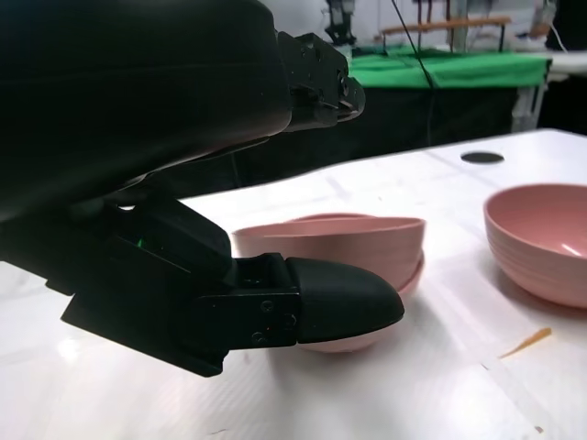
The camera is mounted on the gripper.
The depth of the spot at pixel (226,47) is 0.07 metres.
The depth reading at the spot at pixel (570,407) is 0.19 metres.
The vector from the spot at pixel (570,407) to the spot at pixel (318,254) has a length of 0.16 metres.
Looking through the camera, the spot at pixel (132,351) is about 0.26 metres away.
